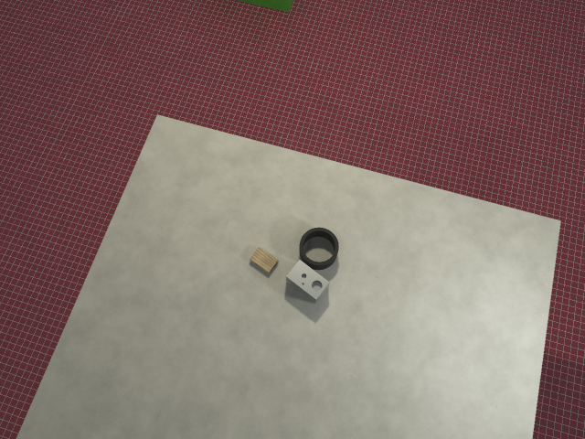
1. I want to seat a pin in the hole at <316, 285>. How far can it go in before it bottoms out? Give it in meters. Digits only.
0.013
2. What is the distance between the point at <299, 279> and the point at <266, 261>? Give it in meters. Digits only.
0.104
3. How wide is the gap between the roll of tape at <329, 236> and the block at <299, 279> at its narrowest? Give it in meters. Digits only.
0.009
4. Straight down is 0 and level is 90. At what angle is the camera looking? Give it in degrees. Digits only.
19
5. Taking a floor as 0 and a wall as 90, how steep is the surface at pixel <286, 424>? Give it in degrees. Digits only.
0
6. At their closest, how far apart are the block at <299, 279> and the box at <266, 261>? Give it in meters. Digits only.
0.044
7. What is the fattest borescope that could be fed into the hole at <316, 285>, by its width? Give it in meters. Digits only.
0.024
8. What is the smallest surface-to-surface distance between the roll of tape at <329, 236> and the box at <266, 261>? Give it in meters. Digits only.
0.054
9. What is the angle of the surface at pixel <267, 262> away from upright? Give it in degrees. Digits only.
90
